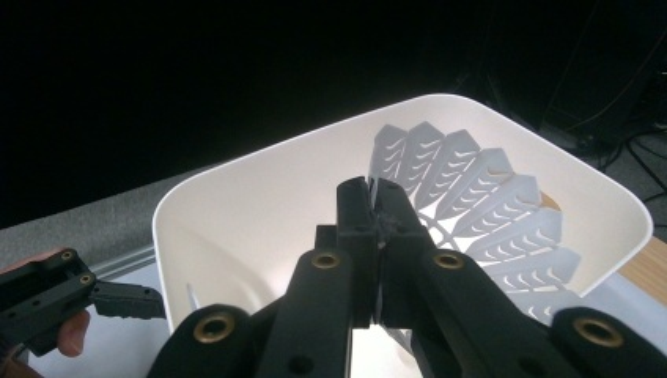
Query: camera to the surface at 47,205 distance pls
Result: 116.3 centimetres.
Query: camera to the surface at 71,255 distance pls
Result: 20.4 centimetres.
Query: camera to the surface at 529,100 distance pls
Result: 128.4 centimetres.
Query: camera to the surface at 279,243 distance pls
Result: 31.1 centimetres.
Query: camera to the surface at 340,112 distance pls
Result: 141.6 centimetres.
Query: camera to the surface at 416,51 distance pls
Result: 136.8 centimetres.
